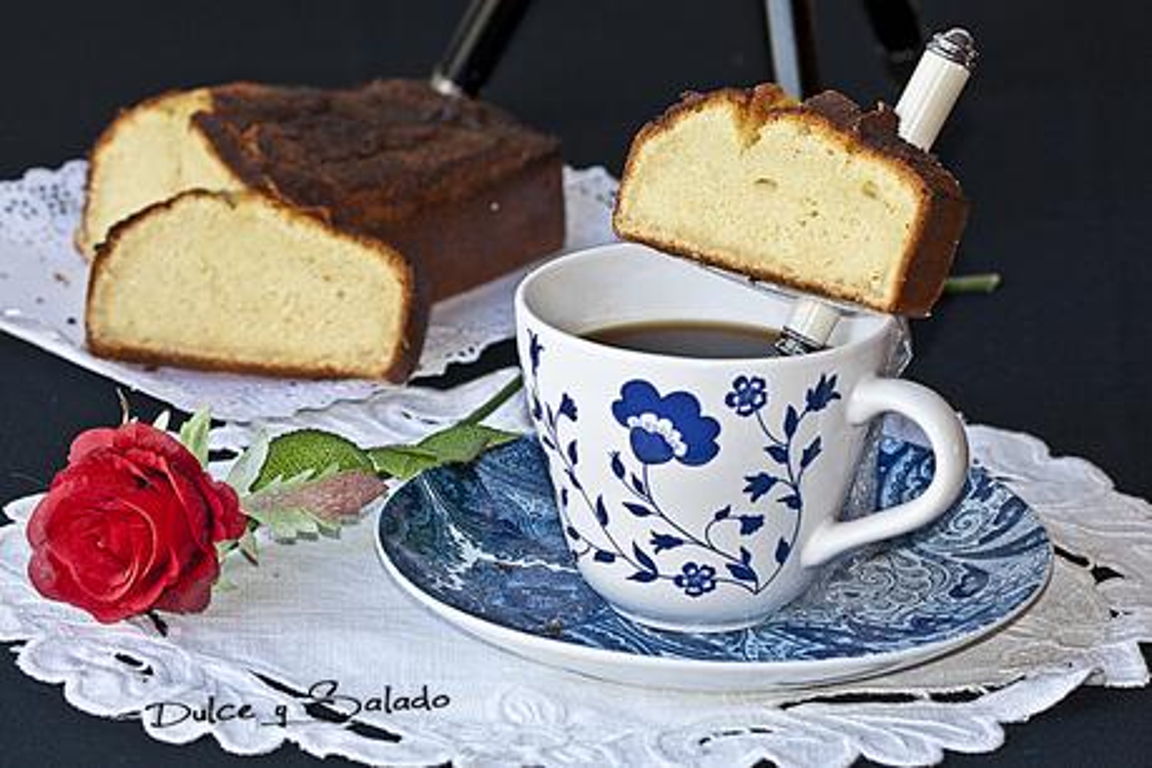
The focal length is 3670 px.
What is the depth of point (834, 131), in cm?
82.1
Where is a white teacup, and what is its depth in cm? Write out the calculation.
Pixel: (709, 440)
Endpoints: (518, 340), (894, 535)
Span in pixels = sqrt((894 - 518)**2 + (535 - 340)**2) = 424 px
Actual span ~ 9.7 cm
Distance = focal length * actual span / span in pixels = 3670 * 9.7 / 424 = 84.0 cm
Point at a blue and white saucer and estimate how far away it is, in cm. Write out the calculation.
Pixel: (809, 641)
Endpoints: (387, 565), (1035, 596)
Span in pixels = sqrt((1035 - 387)**2 + (596 - 565)**2) = 649 px
Actual span ~ 15.2 cm
Distance = focal length * actual span / span in pixels = 3670 * 15.2 / 649 = 86.0 cm
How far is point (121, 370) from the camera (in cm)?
104.9
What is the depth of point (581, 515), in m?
0.856
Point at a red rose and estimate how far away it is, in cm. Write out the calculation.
Pixel: (131, 525)
Endpoints: (31, 560), (234, 493)
Span in pixels = sqrt((234 - 31)**2 + (560 - 493)**2) = 214 px
Actual span ~ 4.9 cm
Distance = focal length * actual span / span in pixels = 3670 * 4.9 / 214 = 84.0 cm
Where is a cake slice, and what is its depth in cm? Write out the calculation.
Pixel: (796, 197)
Endpoints: (628, 156), (960, 237)
Span in pixels = sqrt((960 - 628)**2 + (237 - 156)**2) = 342 px
Actual span ~ 7.7 cm
Distance = focal length * actual span / span in pixels = 3670 * 7.7 / 342 = 82.6 cm
